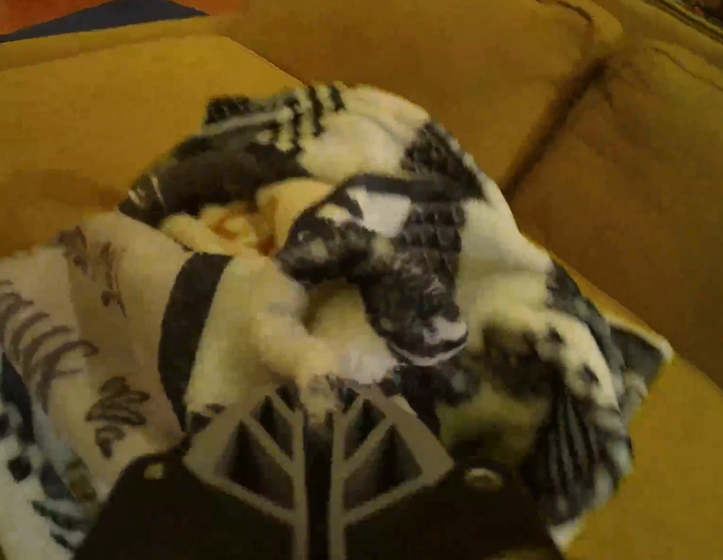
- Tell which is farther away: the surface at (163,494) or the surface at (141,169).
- The more distant is the surface at (141,169).
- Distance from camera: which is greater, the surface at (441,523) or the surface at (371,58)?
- It would be the surface at (371,58).
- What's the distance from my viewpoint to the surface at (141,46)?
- 666 mm, roughly.
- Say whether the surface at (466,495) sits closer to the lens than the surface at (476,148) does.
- yes
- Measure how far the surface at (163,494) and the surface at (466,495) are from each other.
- 49 mm or so.
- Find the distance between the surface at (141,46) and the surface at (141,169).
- 353 mm
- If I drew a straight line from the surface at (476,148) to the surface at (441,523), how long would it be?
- My estimate is 617 mm.
